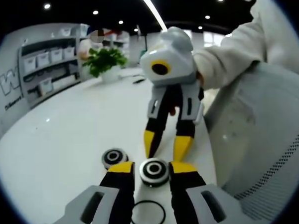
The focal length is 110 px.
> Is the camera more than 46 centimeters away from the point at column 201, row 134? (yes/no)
No.
